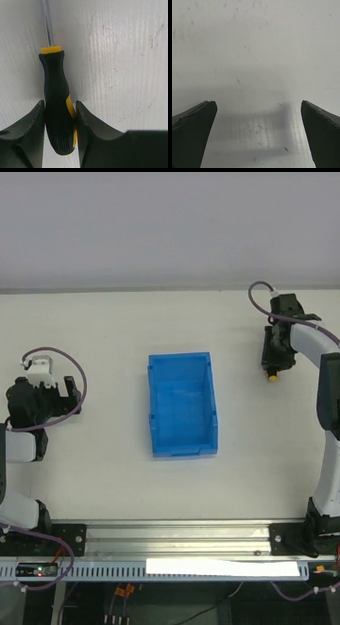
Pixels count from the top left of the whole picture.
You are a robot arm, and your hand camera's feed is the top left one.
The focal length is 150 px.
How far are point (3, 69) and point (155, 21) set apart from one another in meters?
0.140

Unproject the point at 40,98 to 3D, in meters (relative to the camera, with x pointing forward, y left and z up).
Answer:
(0.151, 0.046, -0.015)

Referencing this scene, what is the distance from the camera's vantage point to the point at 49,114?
12.5 centimetres

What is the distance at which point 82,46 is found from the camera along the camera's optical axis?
134 millimetres

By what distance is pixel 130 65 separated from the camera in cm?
14.8

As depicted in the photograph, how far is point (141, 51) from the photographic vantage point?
0.143 metres

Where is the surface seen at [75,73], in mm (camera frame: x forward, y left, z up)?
(144, 9, 10)

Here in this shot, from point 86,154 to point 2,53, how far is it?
0.110 metres

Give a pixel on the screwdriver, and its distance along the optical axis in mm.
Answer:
(57, 101), 123 mm

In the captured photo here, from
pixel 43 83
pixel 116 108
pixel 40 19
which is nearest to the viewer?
pixel 40 19

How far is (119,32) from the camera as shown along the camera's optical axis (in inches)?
5.25

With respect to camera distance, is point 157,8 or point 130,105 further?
point 130,105

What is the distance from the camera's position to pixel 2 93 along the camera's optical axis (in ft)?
0.473

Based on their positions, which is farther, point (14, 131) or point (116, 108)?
point (116, 108)

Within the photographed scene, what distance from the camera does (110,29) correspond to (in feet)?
0.432

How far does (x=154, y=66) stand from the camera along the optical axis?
0.497 ft

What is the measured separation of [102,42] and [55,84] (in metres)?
0.055
